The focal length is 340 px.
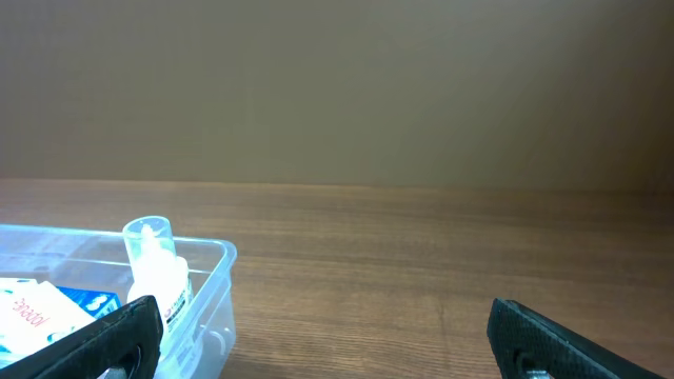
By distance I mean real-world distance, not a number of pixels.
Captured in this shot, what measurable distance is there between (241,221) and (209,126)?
20.8cm

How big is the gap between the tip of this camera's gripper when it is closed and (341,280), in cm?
31.0

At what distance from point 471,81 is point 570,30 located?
0.498 ft

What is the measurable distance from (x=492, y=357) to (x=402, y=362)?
0.262 ft

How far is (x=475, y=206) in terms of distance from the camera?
0.556m

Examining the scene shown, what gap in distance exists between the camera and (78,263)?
33.8 centimetres

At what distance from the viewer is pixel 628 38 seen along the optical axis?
0.499 metres

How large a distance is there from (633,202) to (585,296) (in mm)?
315

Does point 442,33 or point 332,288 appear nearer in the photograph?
point 332,288

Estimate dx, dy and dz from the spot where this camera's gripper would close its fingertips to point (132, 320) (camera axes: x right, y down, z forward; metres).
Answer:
(-0.047, -0.004, -0.015)

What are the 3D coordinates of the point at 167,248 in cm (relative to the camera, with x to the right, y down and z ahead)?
(-11.7, 4.3, 24.0)

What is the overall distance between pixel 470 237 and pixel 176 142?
1.760ft

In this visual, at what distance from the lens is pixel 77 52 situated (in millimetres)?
585

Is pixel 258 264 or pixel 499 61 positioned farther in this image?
pixel 499 61

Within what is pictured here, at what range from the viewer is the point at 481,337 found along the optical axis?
1.046 feet

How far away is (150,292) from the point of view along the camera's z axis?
23.5 cm

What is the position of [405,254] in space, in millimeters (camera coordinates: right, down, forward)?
(93, 86, 443)

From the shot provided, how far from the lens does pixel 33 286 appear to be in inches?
11.77

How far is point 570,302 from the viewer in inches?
14.07

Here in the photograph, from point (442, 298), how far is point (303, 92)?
1.281ft

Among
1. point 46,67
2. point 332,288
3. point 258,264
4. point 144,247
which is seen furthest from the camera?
point 46,67

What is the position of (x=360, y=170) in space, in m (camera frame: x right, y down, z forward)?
(0.049, -0.034, 0.630)

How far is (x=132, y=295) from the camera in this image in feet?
0.783

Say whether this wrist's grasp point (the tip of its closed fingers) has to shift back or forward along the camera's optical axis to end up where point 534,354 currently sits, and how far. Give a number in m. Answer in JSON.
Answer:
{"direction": "back", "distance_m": 0.018}

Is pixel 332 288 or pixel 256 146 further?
pixel 256 146

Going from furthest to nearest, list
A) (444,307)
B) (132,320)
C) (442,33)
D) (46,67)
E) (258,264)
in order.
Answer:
1. (46,67)
2. (442,33)
3. (258,264)
4. (444,307)
5. (132,320)

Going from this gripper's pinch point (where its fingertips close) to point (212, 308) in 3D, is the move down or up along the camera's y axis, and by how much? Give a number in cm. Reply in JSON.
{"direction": "down", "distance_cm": 5.8}
